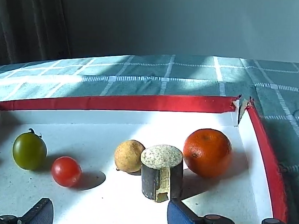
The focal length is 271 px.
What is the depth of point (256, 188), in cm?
19.6
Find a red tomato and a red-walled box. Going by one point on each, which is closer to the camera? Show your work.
Red tomato: at (66, 171), depth ~ 22.6 cm
Red-walled box: at (113, 104), depth ~ 31.1 cm
Depths: 22.6 < 31.1
Answer: red tomato
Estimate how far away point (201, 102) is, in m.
0.28
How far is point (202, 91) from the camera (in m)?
0.38
